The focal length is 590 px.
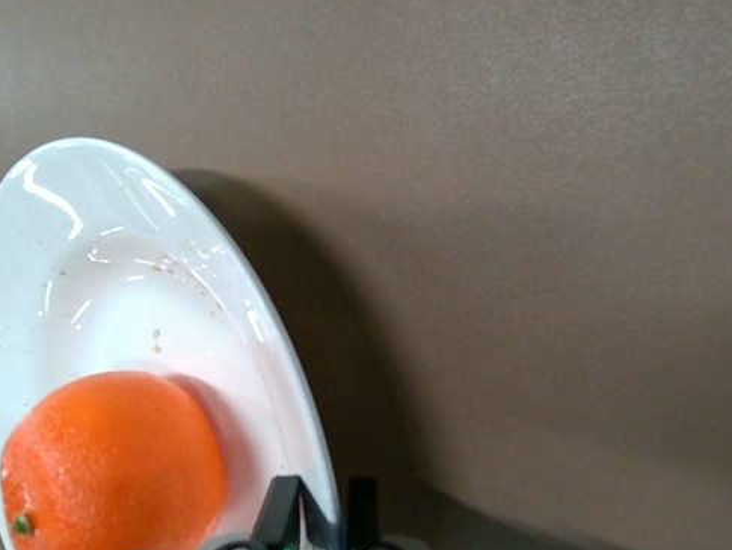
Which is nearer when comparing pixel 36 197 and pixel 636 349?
pixel 636 349

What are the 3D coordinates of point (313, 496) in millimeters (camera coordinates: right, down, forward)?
(-13, 55, 144)

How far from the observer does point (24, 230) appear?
22.3 cm

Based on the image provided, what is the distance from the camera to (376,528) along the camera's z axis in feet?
0.424

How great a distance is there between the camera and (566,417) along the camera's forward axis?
0.133 metres

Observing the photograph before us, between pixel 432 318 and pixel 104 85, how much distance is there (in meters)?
0.167

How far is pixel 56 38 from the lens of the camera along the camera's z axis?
0.250 metres

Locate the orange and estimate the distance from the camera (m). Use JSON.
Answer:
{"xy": [110, 476], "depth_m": 0.163}

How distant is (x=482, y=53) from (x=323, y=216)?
0.062 metres

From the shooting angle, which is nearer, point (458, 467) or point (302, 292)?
point (458, 467)

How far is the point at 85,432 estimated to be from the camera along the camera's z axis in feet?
0.549

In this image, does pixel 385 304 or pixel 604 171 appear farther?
pixel 385 304

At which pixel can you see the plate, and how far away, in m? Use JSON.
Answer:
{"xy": [104, 299], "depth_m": 0.230}

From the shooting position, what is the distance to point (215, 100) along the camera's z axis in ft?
0.636

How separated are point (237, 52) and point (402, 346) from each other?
0.346 feet

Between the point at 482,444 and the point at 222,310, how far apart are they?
0.093 meters

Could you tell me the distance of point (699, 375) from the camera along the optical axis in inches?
4.57

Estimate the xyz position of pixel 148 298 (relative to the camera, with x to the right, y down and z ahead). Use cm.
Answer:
(-8.0, 0.9, 21.4)

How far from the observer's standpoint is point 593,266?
0.416 ft
